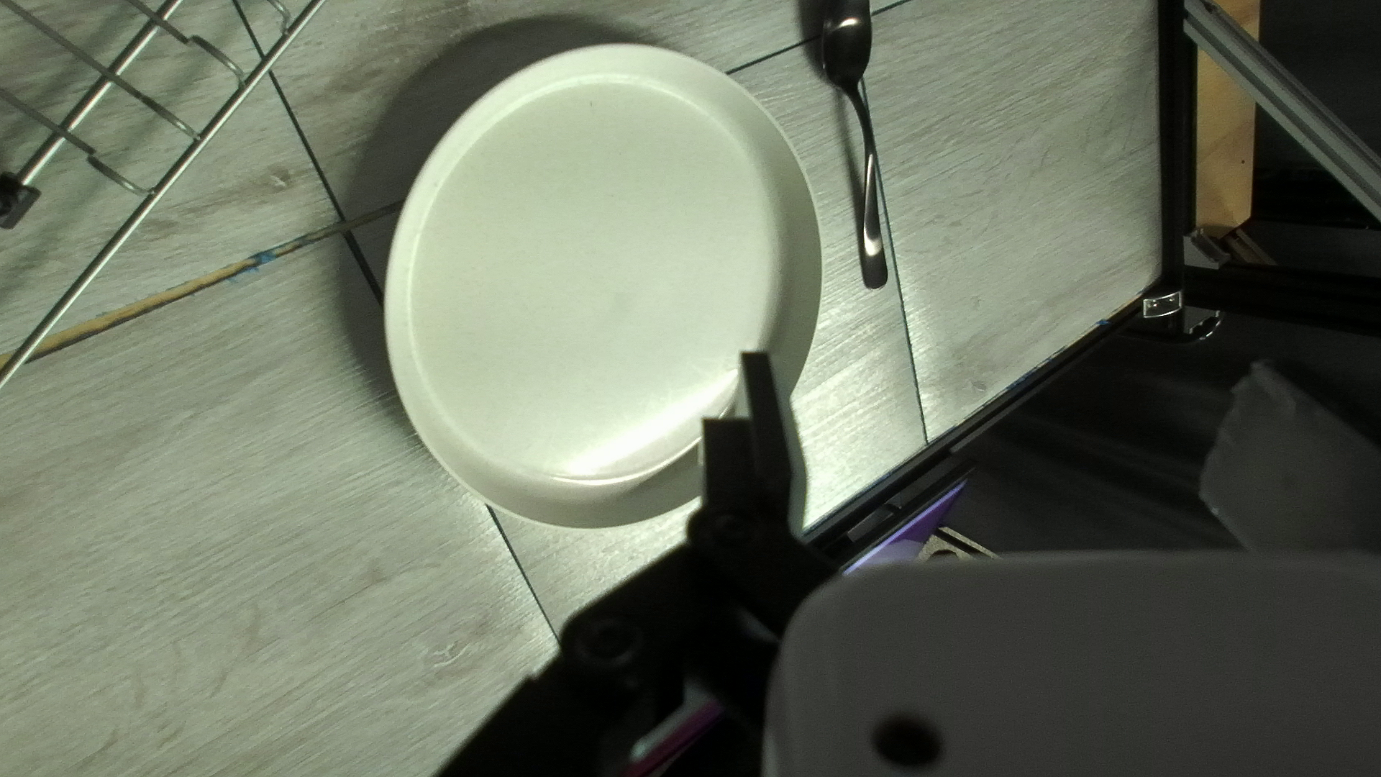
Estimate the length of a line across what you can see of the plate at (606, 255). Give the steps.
Real size: about 25.0 cm
Opposite edges: (442, 462), (756, 102)
Size in the image = sqrt((756 - 442)^2 + (462 - 102)^2) = 478 px
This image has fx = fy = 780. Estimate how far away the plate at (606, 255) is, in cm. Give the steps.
Distance from the camera = focal length * real size / size in the image = 780 * 25.0 / 478 = 40.8 cm
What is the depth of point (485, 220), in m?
0.372
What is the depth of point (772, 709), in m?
0.073
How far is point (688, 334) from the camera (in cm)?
45.3
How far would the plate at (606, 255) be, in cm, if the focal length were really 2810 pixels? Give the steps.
Distance from the camera = focal length * real size / size in the image = 2810 * 25.0 / 478 = 147.0 cm
